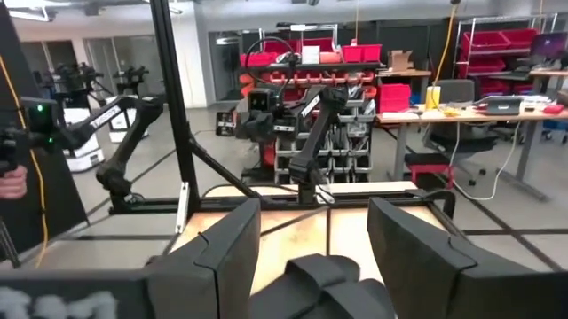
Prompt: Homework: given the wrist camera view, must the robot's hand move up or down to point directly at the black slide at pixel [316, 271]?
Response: down

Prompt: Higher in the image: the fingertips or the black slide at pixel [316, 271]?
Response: the fingertips

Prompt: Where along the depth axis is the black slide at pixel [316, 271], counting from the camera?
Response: 19 in

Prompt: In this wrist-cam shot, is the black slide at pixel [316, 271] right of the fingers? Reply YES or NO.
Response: YES

